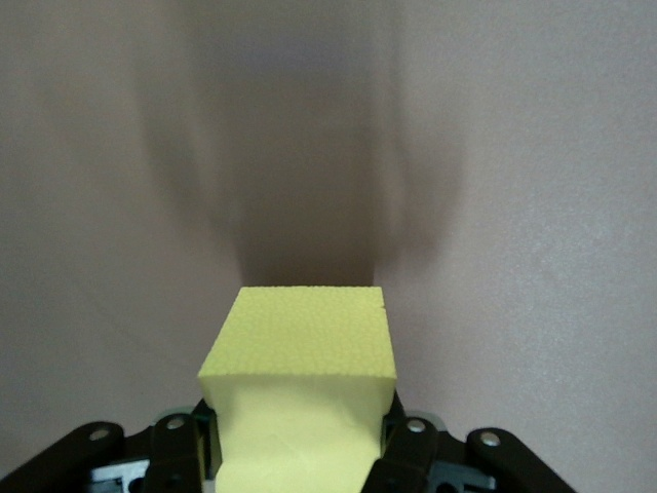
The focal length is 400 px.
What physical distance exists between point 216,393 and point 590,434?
0.180 m

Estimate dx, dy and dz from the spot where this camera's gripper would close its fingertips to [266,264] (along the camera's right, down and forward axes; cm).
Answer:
(-2.3, -5.5, 4.1)

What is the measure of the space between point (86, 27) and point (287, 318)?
0.558ft

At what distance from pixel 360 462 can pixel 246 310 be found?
0.218 feet

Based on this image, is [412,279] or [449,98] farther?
[412,279]

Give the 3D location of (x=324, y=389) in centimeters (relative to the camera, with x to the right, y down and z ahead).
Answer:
(-0.2, 4.1, 11.7)

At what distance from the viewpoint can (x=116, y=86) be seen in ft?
0.636

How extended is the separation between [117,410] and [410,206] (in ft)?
0.850

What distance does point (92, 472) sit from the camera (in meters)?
0.098

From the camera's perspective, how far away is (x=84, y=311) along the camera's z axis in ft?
0.849

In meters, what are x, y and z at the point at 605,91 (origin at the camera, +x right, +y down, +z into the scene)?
(0.098, -0.057, 0.141)

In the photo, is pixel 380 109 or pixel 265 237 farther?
pixel 265 237

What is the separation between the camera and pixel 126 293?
0.242 meters

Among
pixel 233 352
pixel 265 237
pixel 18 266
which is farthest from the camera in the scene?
pixel 18 266

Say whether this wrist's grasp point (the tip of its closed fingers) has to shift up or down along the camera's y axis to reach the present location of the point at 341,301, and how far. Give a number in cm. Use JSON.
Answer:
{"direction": "up", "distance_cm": 4.2}

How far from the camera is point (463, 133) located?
158 millimetres

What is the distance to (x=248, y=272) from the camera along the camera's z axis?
0.211 metres

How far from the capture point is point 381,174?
173 millimetres

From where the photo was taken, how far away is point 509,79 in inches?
5.81

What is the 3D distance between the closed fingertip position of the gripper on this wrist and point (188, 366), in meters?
0.117

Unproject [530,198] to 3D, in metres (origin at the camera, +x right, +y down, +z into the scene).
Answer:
(0.080, -0.021, 0.160)

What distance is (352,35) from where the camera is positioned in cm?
15.7

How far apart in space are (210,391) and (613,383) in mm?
174

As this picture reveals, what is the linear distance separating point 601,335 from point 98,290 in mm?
275

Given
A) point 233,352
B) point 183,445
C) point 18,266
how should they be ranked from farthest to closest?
1. point 18,266
2. point 233,352
3. point 183,445

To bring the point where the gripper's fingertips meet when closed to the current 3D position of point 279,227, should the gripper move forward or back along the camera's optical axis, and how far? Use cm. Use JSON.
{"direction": "forward", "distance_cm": 3.2}

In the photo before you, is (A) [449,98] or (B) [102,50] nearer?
(A) [449,98]
